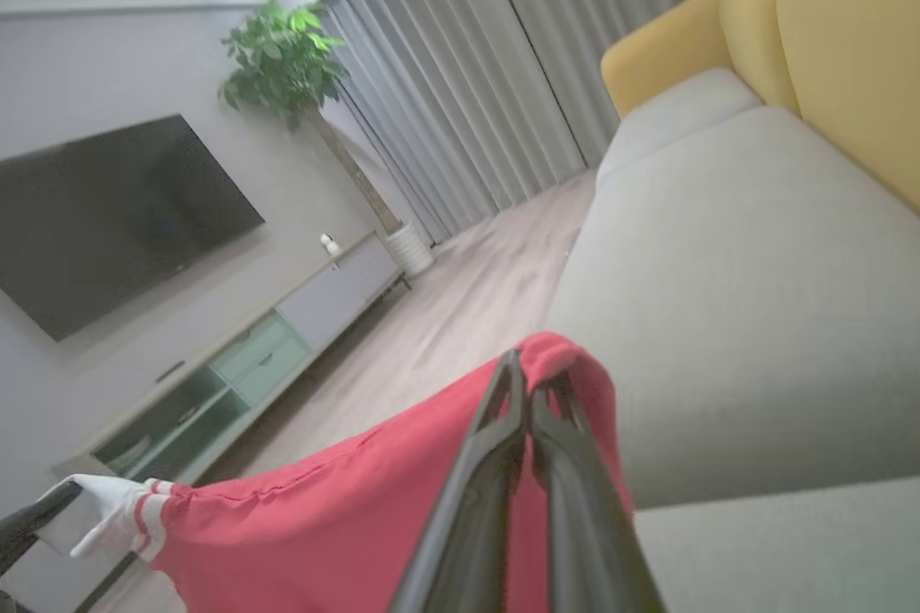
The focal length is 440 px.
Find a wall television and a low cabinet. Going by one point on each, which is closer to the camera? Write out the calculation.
Wall television: pixel (96, 222), depth ≈ 190.3 cm
Low cabinet: pixel (247, 363), depth ≈ 209.9 cm
Depths: 190.3 < 209.9
Answer: wall television
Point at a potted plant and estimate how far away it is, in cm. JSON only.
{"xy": [283, 56], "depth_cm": 275.4}
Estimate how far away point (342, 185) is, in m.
3.41
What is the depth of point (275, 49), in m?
2.71
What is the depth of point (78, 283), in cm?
179.2
